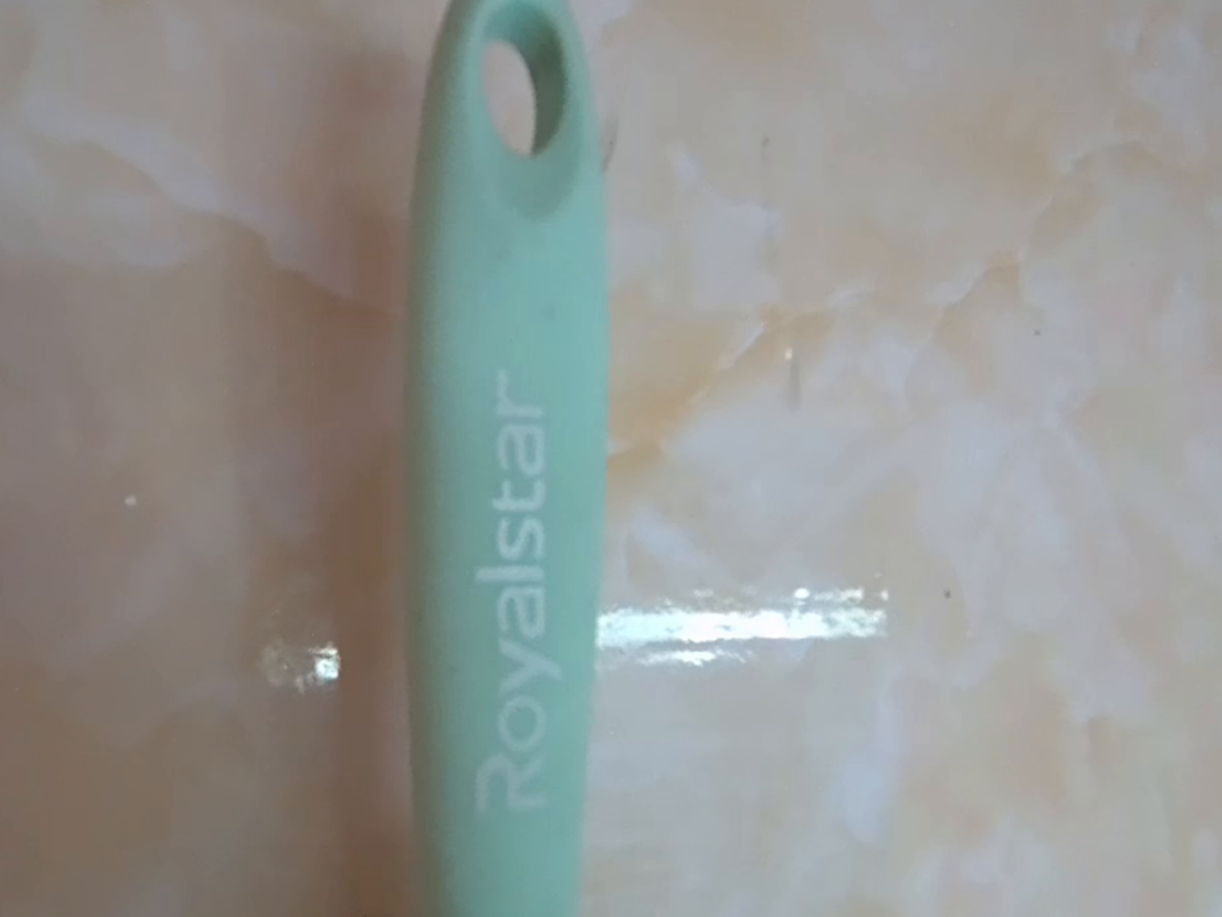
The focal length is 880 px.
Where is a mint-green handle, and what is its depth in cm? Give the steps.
Pixel: (503, 211)
Endpoints: (411, 632), (594, 632)
Apparent size = 594 − 411 = 183 px
Actual size ≈ 1.7 cm
Distance = focal length × actual size / apparent size = 880 × 1.7 / 183 = 8.2 cm
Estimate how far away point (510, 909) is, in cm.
7.8
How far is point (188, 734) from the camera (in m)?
0.092
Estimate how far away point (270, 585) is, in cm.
9.5
